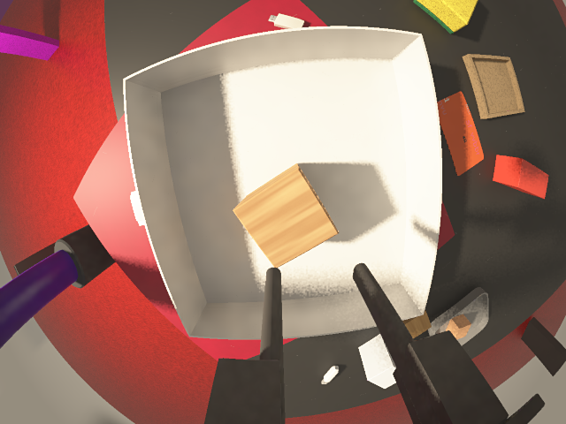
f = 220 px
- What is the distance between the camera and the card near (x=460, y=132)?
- Estimated at 18.2 centimeters.
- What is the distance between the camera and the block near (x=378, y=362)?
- Estimated at 22.2 centimeters.
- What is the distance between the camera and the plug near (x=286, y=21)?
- Estimated at 15.8 centimeters.
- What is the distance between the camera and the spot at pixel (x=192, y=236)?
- Estimated at 22.5 centimeters.
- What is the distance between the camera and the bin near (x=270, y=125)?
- Estimated at 19.2 centimeters.
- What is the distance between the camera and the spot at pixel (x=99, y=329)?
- Estimated at 135.1 centimeters.
